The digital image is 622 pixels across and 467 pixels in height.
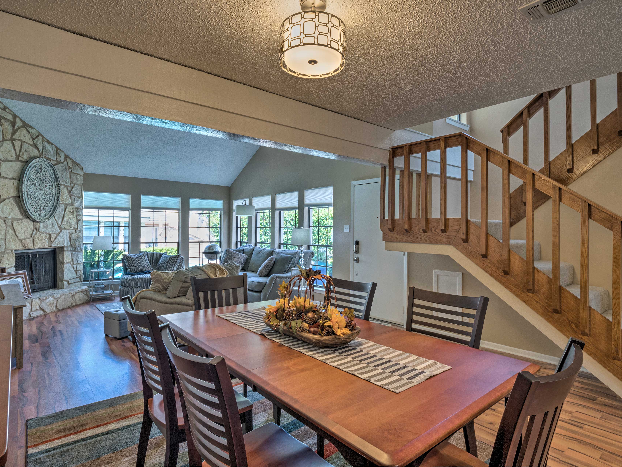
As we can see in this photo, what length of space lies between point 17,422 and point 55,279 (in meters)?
4.52

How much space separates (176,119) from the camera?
2430 mm

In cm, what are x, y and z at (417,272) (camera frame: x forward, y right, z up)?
(475, 137, -50)

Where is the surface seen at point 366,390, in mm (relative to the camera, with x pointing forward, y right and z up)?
(1259, 192, -543)

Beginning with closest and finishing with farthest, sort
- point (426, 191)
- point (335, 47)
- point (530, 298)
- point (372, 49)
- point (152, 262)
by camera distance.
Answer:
point (335, 47) < point (372, 49) < point (530, 298) < point (426, 191) < point (152, 262)

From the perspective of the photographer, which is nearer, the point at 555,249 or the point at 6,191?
the point at 555,249

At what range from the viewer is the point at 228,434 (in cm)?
104

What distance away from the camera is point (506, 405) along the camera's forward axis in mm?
951

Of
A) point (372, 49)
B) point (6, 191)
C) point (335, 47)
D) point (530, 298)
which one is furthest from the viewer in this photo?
point (6, 191)

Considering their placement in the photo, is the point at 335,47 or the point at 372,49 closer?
the point at 335,47

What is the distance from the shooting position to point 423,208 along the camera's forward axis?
134 inches

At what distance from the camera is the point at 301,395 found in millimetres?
1201

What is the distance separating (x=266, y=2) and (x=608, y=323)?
2.82 m

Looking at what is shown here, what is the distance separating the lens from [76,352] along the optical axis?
3750mm

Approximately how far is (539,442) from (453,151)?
4133 millimetres

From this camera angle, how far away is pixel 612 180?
11.4 ft

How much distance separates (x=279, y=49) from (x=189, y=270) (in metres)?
2.54

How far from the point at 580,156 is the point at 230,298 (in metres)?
3.61

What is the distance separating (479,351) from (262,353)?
101 centimetres

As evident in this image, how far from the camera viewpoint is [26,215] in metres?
5.28

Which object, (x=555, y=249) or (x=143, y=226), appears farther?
(x=143, y=226)

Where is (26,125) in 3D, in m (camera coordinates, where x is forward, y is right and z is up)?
(5.28, -4.27, 1.61)

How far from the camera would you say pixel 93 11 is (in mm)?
1838
